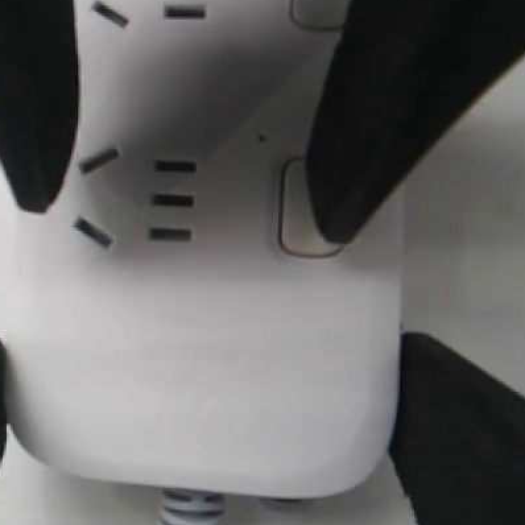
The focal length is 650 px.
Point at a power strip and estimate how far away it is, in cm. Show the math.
Position in the image: (206, 347)
Endpoints: (22, 215), (400, 225)
Apparent span = √((400 - 22)² + (225 - 215)²) = 378 px
Actual span ≈ 6.8 cm
Depth = focal length × actual span / apparent span = 650 × 6.8 / 378 = 11.7 cm
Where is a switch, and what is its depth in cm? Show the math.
Position in the image: (300, 239)
Endpoints: (282, 178), (315, 257)
Apparent span = √((315 - 282)² + (257 - 178)²) = 86 px
Actual span ≈ 1.5 cm
Depth = focal length × actual span / apparent span = 650 × 1.5 / 86 = 11.3 cm
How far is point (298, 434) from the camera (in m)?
0.11
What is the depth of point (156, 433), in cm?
10.9
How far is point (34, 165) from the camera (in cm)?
8.9
